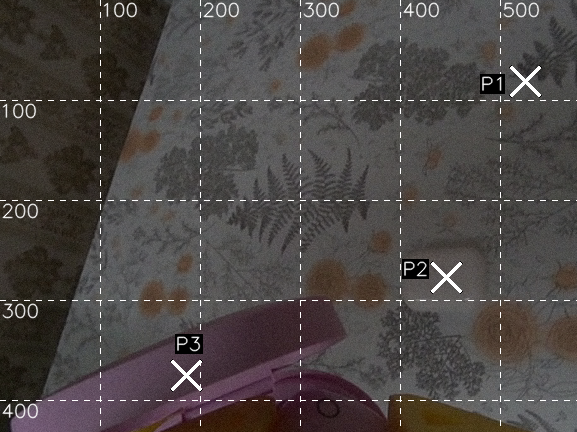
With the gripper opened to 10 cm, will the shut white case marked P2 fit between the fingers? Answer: yes
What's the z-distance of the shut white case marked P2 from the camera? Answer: about 33.6 cm
